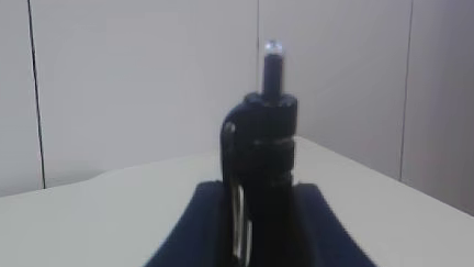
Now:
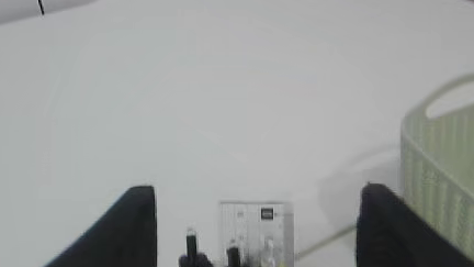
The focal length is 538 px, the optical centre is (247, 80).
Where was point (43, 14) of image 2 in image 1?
[45, 186]
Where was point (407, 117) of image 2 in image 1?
out of view
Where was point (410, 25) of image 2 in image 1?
[381, 219]
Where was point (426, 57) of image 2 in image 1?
[393, 253]
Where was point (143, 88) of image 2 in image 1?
[128, 266]
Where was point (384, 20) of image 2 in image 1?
[358, 212]
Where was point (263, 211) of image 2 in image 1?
out of view
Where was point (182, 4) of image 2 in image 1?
[174, 184]
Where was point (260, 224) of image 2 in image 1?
out of view
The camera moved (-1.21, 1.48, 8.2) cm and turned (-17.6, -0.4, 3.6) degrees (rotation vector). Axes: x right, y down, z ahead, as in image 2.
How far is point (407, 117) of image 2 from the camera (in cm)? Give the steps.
In image 1: out of view, so can't triangulate
Depth by eye ≈ 35.3 cm
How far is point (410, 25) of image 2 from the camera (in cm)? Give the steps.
In image 1: (381, 219)
Lens distortion: small
Corrected for the turn = (381, 219) rotated by (17.6, 0.4, -3.6) degrees = (384, 42)
Disparity in x = 384 - 410 = -26 px
Pixels from centre = 384 - 247 = 137 px
Depth = (focal length · move right - pixels from centre · move ahead) / disparity = (538 · (-1.21) - 137 · 8.2) / (-26) = (-650.98 - 1123.4) / (-26) = -1774.38 / (-26) = 68.2 cm
